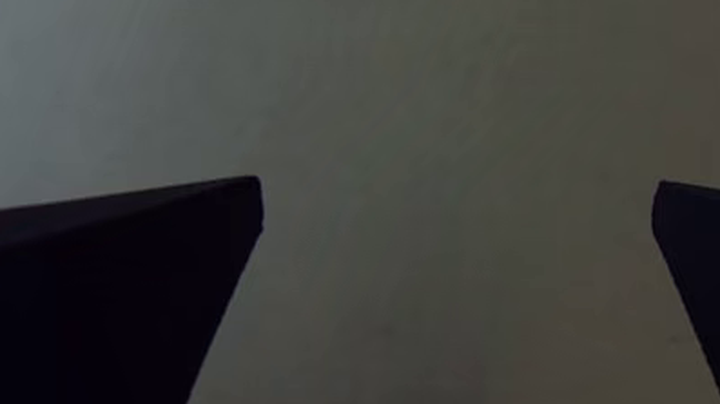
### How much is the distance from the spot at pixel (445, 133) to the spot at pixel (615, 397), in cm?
29.6 centimeters

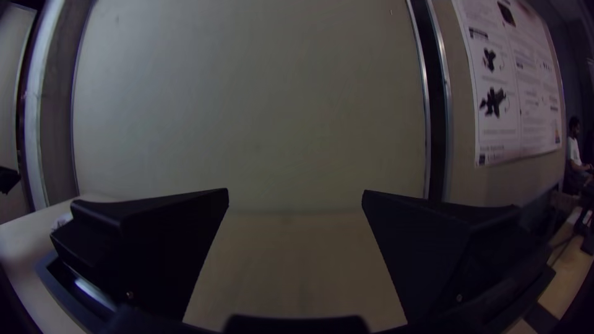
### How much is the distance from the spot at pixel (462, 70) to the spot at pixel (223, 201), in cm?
76.7 centimeters

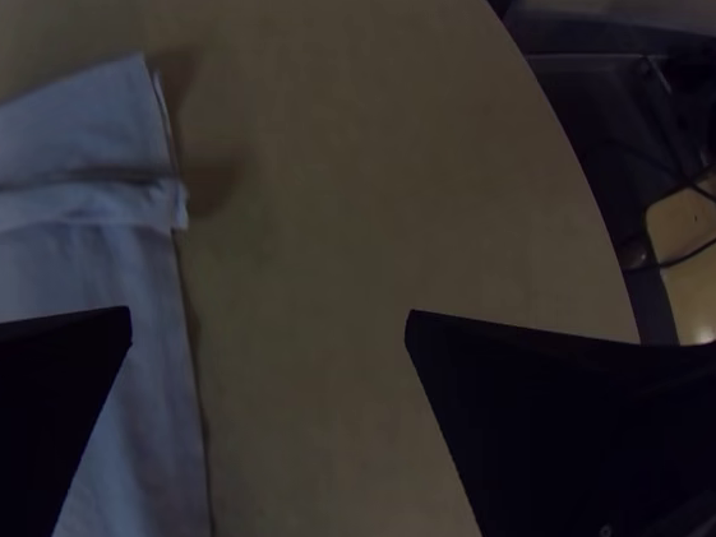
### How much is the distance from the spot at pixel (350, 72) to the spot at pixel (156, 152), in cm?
14.8 centimeters

